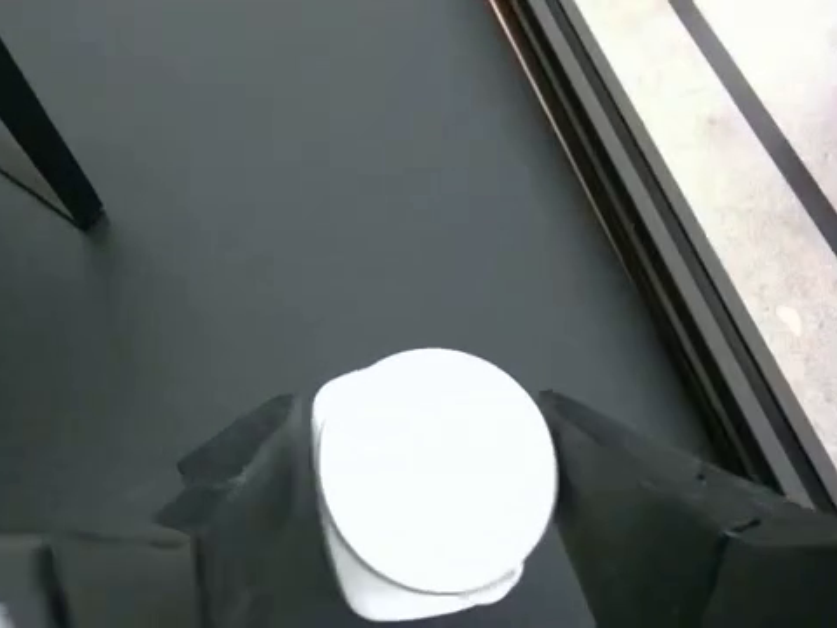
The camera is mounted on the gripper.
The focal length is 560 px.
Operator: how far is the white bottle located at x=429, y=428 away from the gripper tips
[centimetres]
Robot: It's 2 cm.
